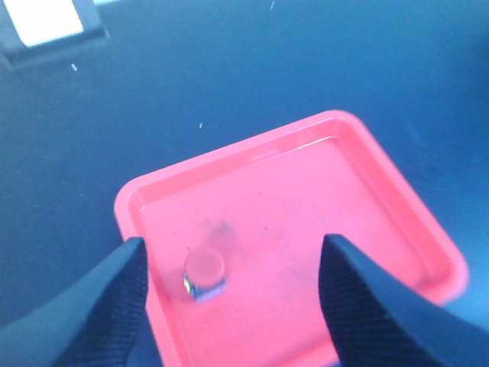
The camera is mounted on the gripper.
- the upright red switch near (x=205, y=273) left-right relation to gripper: left
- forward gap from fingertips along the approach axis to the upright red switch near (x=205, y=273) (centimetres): 18.8
